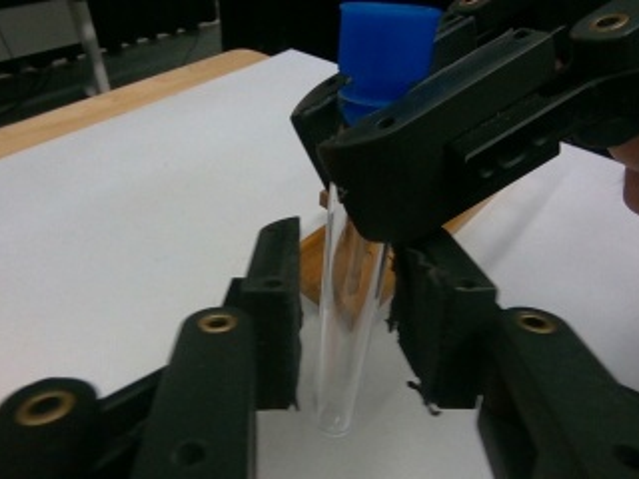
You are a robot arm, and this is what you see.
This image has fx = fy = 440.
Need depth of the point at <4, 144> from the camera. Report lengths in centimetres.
Approximately 42.2 cm.
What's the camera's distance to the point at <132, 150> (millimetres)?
About 393 mm from the camera.
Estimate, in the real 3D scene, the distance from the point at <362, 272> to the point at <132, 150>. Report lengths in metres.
I'd say 0.358 m.
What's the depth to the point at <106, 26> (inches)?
That's 81.0 in.
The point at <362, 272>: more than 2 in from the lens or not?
yes
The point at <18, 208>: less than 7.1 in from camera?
no
